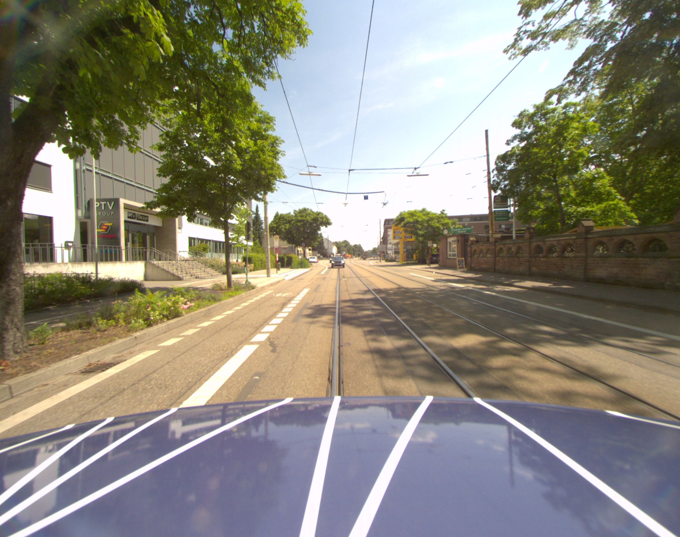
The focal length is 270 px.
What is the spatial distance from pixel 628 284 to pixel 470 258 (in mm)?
12367

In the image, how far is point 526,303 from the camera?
8967 millimetres

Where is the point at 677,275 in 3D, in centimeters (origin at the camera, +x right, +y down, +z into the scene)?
(1083, 20, 880)

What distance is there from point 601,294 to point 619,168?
20.6 meters

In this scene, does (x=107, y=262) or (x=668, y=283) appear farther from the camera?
(x=107, y=262)

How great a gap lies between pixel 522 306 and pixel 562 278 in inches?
276

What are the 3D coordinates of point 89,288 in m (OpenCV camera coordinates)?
(-9.96, 0.78, 10.75)

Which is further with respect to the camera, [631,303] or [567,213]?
[567,213]

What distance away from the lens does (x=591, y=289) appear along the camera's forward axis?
11.0 meters

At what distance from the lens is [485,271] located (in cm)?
2051

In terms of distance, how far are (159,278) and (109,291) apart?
7.41m

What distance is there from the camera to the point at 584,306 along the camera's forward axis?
28.5 ft

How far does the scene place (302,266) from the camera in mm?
35690

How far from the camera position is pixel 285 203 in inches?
815

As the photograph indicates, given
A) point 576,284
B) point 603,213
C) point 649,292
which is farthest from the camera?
point 603,213

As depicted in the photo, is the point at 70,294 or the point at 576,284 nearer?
the point at 70,294

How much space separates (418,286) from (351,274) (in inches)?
376

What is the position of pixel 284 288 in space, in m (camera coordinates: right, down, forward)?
(-3.03, 1.10, 14.90)

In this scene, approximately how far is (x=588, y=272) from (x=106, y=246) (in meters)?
26.9

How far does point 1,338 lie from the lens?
380 cm

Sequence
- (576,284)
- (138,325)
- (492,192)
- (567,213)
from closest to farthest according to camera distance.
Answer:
1. (138,325)
2. (576,284)
3. (567,213)
4. (492,192)

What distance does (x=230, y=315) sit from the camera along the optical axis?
27.8 feet

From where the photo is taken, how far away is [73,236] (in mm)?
17166
